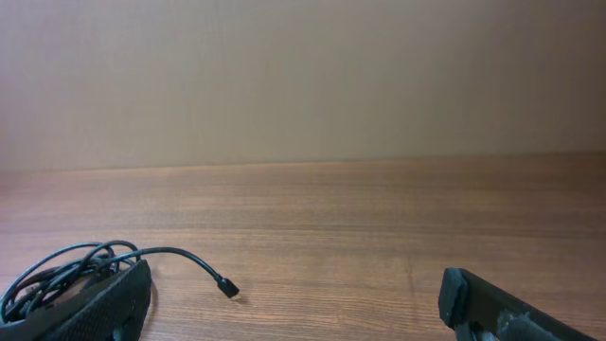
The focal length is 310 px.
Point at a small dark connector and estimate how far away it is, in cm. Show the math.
Pixel: (225, 285)
Endpoints: (219, 279), (238, 298)
Span in the image = √((238 − 219)² + (298 − 279)²) = 27 px
Actual span ≈ 2.8 cm
Depth = focal length × actual span / span in the image = 310 × 2.8 / 27 = 32.1 cm
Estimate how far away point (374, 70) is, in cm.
55.5
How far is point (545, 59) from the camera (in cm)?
51.3
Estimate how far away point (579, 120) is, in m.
0.548
